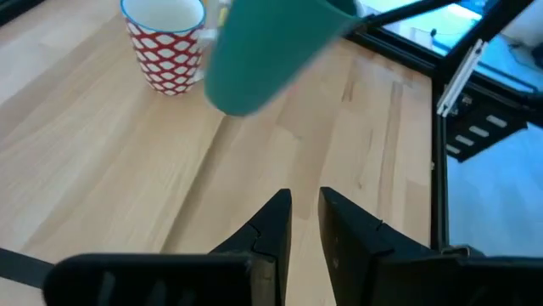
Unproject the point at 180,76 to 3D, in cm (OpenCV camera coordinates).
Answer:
(-11.5, -9.7, 33.5)

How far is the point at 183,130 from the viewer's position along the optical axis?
34.5 cm

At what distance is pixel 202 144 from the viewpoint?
34.3 centimetres

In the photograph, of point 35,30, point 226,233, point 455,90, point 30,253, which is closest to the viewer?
point 30,253

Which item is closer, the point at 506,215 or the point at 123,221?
the point at 123,221

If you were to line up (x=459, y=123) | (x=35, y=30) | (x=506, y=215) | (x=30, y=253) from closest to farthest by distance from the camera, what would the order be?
1. (x=30, y=253)
2. (x=35, y=30)
3. (x=459, y=123)
4. (x=506, y=215)

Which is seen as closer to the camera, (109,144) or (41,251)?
(41,251)

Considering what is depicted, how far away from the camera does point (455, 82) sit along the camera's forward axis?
561 millimetres

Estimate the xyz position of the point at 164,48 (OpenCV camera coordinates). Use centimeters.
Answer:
(-11.7, -11.4, 29.1)

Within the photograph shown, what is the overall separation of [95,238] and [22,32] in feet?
1.185

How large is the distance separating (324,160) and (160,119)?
247 millimetres

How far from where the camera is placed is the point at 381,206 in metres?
0.421

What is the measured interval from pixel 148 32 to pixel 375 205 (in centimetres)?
37.5

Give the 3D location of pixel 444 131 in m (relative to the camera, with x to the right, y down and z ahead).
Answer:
(0.340, -0.049, 0.545)

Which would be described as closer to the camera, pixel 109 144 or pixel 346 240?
pixel 346 240

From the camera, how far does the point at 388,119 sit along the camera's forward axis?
527 mm

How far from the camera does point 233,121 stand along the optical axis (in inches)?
16.87

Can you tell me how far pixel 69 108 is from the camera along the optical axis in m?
0.320

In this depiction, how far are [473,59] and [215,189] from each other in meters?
0.568

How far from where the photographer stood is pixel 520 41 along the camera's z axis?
274.4cm

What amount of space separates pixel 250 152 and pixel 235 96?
0.593ft

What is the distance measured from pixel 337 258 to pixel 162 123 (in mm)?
316

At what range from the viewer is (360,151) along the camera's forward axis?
0.466 meters
